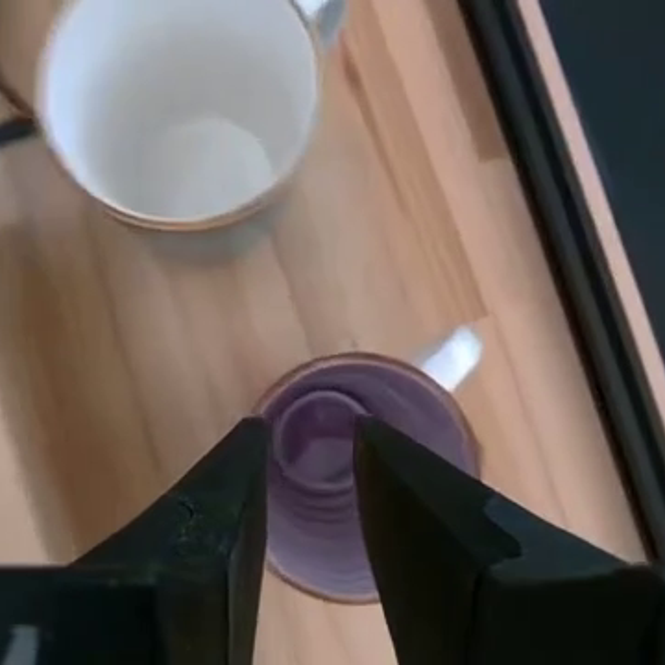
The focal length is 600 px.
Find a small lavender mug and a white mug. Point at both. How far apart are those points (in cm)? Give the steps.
Small lavender mug: at (351, 385), depth ≈ 21.9 cm
White mug: at (180, 80), depth ≈ 19.9 cm
Gap across the image ≈ 12.0 cm
Depth gap = 21.9 − 19.9 = 2.0 cm
Distance = √(gap across the image² + depth gap²) = √(12.0² + 2.0²) = 12.2 cm
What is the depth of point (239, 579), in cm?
6.8
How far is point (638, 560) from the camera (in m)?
0.305
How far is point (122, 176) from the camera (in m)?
0.200
